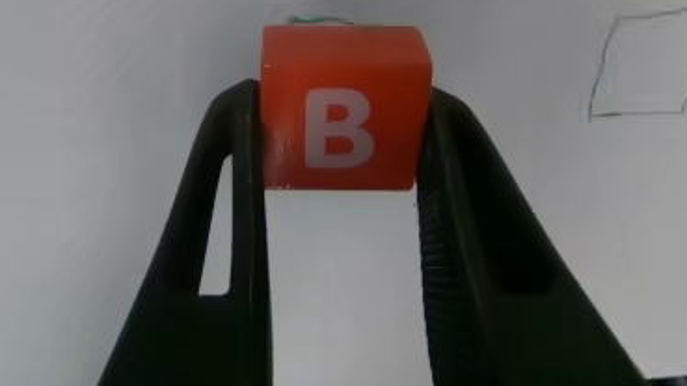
- In the real world, how wide is the block at 345,73, in centimeters? Number only.
= 3.0
